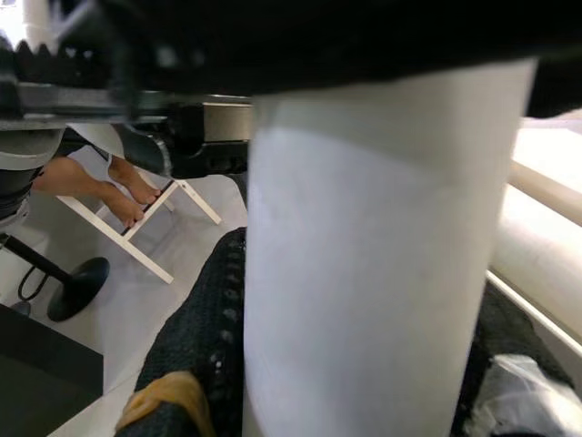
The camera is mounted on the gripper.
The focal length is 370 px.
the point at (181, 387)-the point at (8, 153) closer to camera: The point at (181, 387).
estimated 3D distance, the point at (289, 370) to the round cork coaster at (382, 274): Not in view.
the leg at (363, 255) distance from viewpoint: 57 mm.
